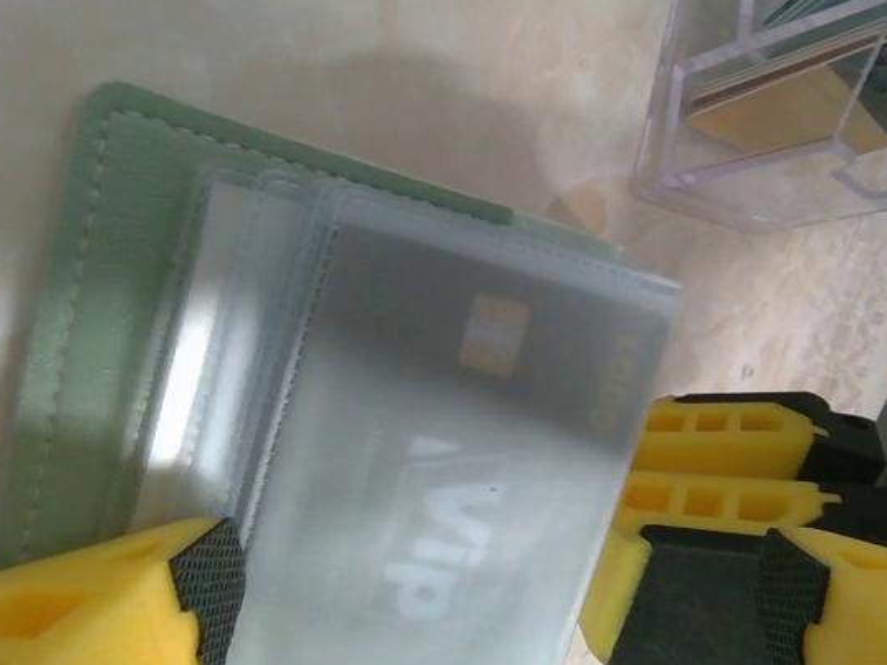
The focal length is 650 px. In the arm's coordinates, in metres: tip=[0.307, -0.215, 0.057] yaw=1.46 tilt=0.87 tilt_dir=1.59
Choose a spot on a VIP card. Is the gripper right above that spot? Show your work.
VIP card: at (459, 480)
Spot straight below the gripper: (399, 495)
Offset right in the picture ≈ 0.011 m
Offset up in the picture ≈ -0.002 m
Picture right, in the arm's axes = (cos(yaw), sin(yaw)) = (cos(1.46), sin(1.46)) = (0.111, 0.994)
Picture up, in the arm's axes = (-sin(yaw), cos(yaw)) = (-0.994, 0.111)
Move = offset right * picture right + offset up * picture up = 0.011 * (0.111, 0.994) + (-0.002) * (-0.994, 0.111) = (0.003, 0.011) m
Target = tip + move = (0.307, -0.215) + (0.003, 0.011) = (0.310, -0.204) m
Length of the move = sqrt(0.003^2 + 0.011^2) = 0.011 m
Lined up (within 0.02 m)? 0.011 < 0.02, so yes
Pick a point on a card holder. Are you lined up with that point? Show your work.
Card holder: at (118, 247)
Spot straight below the gripper: (399, 495)
Offset right in the picture ≈ -0.028 m
Offset up in the picture ≈ 0.044 m
Picture right, in the arm's axes = (cos(yaw), sin(yaw)) = (cos(1.46), sin(1.46)) = (0.111, 0.994)
Picture up, in the arm's axes = (-sin(yaw), cos(yaw)) = (-0.994, 0.111)
Move = offset right * picture right + offset up * picture up = -0.028 * (0.111, 0.994) + 0.044 * (-0.994, 0.111) = (-0.047, -0.023) m
Target = tip + move = (0.307, -0.215) + (-0.047, -0.023) = (0.260, -0.238) m
Length of the move = sqrt((-0.047)^2 + (-0.023)^2) = 0.052 m
Lined up (within 0.02 m)? 0.052 >= 0.02, so no
